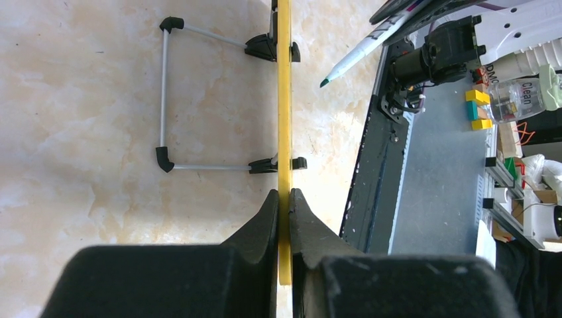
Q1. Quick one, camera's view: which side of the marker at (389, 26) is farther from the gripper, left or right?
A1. right

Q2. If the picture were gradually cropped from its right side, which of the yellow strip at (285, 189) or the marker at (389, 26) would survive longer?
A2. the yellow strip

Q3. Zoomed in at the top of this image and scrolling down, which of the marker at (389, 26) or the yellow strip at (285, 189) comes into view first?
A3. the marker

